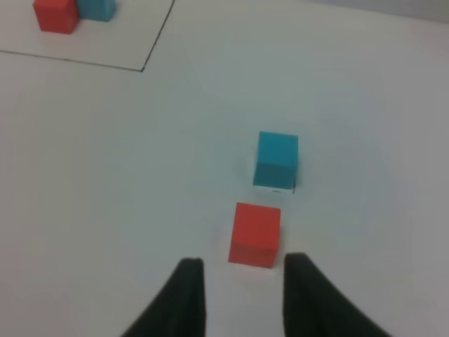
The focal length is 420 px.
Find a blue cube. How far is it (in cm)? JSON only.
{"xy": [276, 160], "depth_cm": 40.1}
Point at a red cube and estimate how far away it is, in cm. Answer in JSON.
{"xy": [255, 234], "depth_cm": 34.6}
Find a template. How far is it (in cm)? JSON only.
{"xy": [57, 14], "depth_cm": 52.6}
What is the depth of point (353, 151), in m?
0.46
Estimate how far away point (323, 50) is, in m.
0.57
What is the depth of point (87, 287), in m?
0.35
